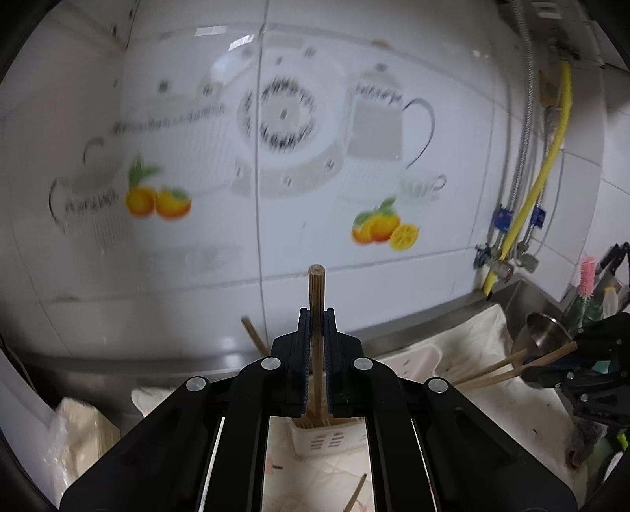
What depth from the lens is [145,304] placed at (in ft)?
0.700

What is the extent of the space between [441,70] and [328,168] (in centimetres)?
19.5

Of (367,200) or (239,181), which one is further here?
(367,200)

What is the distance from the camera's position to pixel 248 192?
20.4 cm

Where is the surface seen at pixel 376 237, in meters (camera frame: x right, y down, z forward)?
(0.068, -0.020, 0.274)

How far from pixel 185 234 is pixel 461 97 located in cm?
35.6

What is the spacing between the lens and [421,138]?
23.2cm

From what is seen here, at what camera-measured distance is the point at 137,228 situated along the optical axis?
178mm

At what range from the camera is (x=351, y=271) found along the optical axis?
11.24 inches

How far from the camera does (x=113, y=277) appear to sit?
0.187 meters

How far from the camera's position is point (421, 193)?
266 mm

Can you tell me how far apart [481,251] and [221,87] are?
447 mm

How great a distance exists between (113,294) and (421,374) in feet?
1.294

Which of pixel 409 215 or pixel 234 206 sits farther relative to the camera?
pixel 409 215

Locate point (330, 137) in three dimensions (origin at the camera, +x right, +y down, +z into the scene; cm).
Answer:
(1.2, -10.7, 20.3)

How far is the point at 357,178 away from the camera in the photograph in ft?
0.759

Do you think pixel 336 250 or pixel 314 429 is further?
pixel 336 250

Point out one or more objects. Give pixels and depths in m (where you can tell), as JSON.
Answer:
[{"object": "wooden chopstick", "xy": [316, 288]}, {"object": "white slotted utensil caddy", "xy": [327, 439], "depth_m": 0.204}]
